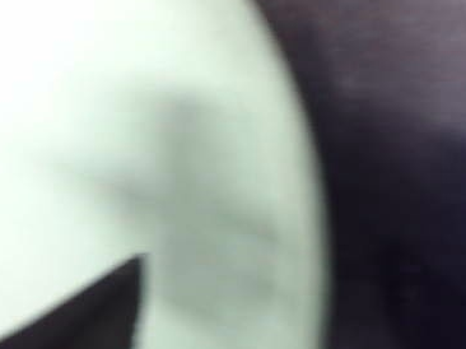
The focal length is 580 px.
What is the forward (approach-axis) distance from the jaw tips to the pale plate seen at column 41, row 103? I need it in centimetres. Around 6.6 centimetres to go.
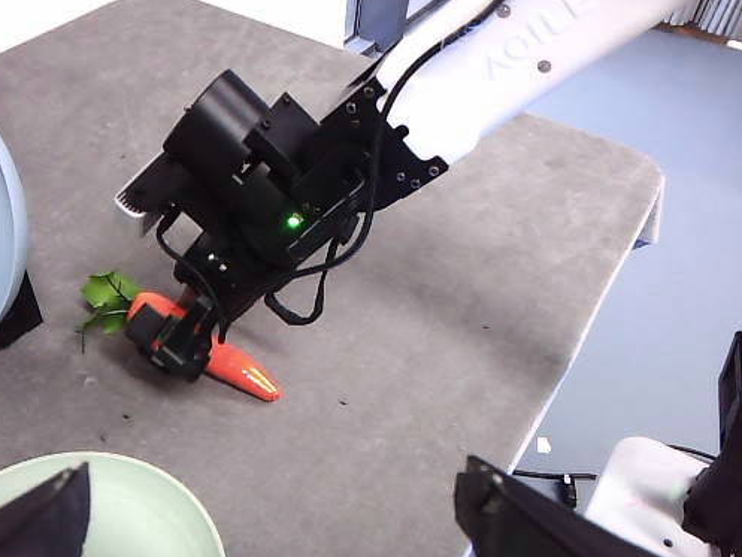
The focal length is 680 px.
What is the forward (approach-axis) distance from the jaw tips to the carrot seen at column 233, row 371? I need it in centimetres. Around 36.2 centimetres to go.
